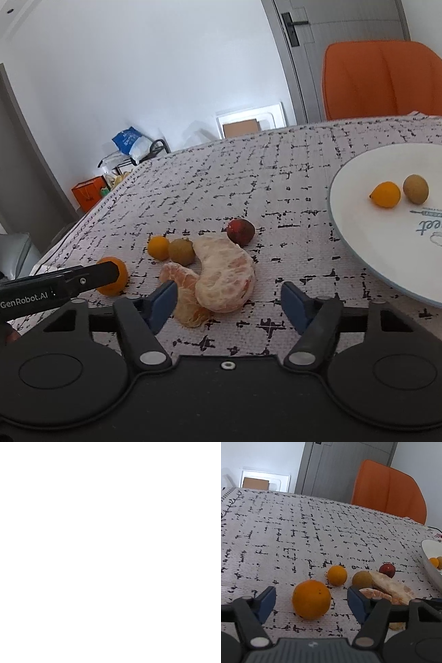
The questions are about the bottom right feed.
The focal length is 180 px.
(1) The small orange fruit seen at <336, 575> is how far from the camera? Round it. Reply in plain English.
Solution: About 8 inches from the camera.
(2) Give me the range from the camera to the brownish round fruit seen at <361, 578>. Round it. Reply in plain English.
Solution: 8 inches from the camera.
(3) Length of the straight line joining the large orange seen at <311, 599> and the orange chair seen at <389, 490>? Round it. Reply in plain English.
Solution: About 32 inches apart.
(4) Width of the small orange fruit seen at <336, 575> please. Round it. Reply in plain English.
Solution: I'd estimate 1 inch.
(5) Work out how far the red fruit seen at <387, 570> is from the small orange fruit seen at <336, 575>. Round it. Reply in plain English.
Solution: Around 3 inches.
